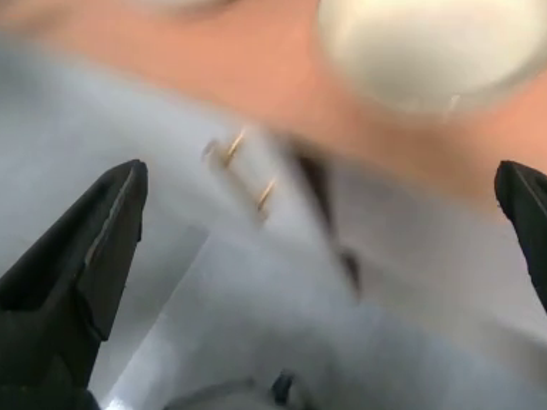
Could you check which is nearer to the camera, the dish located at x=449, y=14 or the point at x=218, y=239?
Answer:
dish located at x=449, y=14
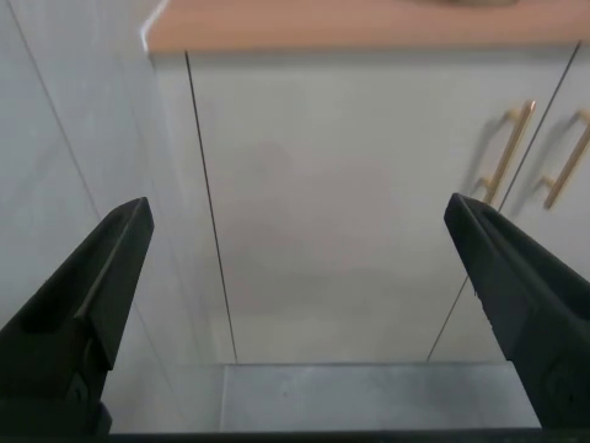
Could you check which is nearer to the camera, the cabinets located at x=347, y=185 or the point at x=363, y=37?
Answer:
point at x=363, y=37
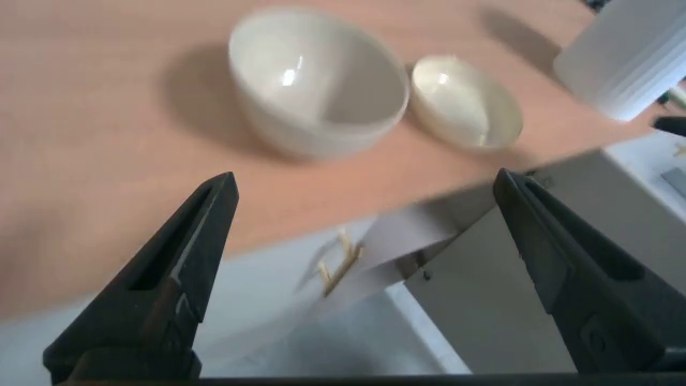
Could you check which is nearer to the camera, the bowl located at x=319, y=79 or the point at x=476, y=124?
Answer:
bowl located at x=319, y=79
